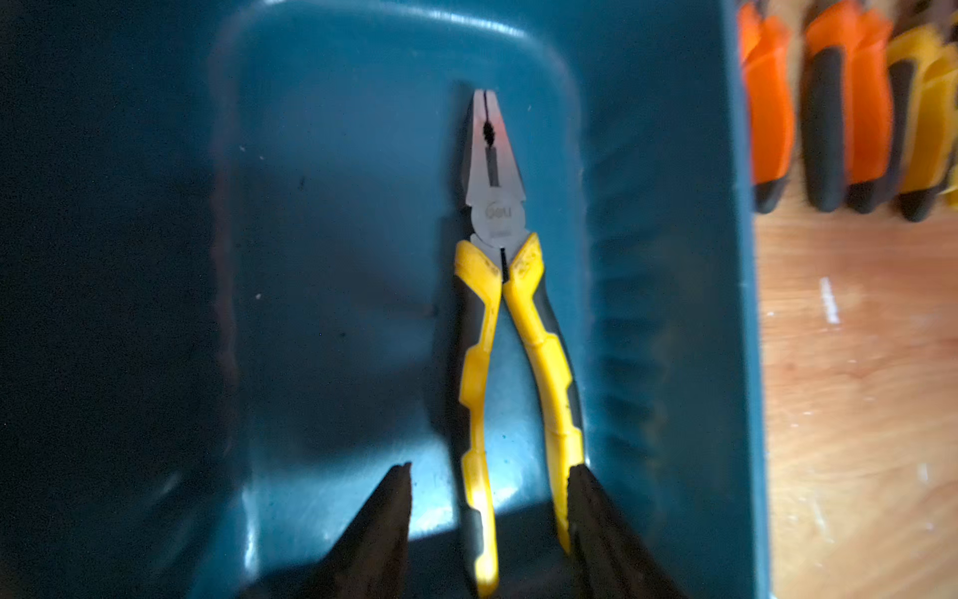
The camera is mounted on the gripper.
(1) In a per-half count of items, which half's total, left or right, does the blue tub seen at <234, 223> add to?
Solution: left
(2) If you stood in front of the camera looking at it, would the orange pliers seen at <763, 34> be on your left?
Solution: yes
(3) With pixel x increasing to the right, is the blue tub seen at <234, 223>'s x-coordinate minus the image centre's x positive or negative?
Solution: negative
